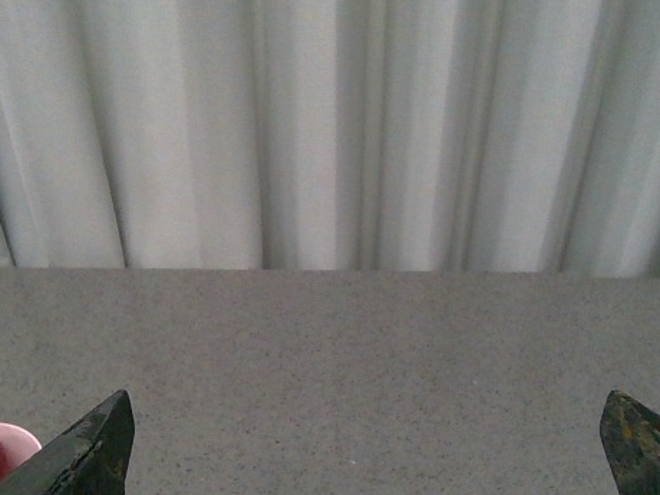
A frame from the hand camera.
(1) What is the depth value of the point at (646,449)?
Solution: 3.4 inches
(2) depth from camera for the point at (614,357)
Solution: 22.8 inches
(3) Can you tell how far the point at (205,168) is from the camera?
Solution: 25.8 inches
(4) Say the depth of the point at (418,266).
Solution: 29.2 inches
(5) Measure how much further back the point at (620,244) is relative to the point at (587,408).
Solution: 8.4 inches
